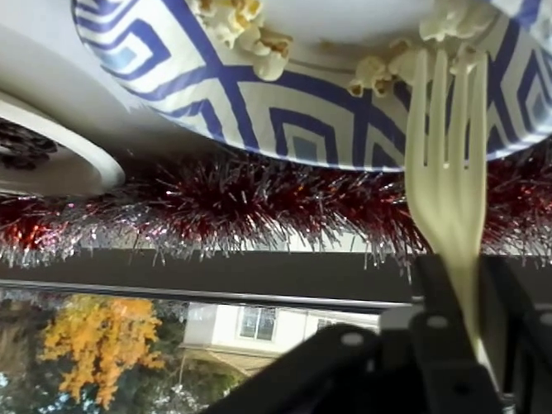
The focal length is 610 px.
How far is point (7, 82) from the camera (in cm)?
30.5
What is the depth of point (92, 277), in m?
0.693
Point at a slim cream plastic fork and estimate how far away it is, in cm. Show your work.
Position in the image: (444, 170)
Edge pixels: (408, 204), (485, 205)
Size in pixels = sqrt((485 - 408)^2 + (205 - 204)^2) = 77 px
Actual size ≈ 2.1 cm
Distance = focal length * actual size / size in pixels = 610 * 2.1 / 77 = 16.6 cm
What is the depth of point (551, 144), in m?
0.271
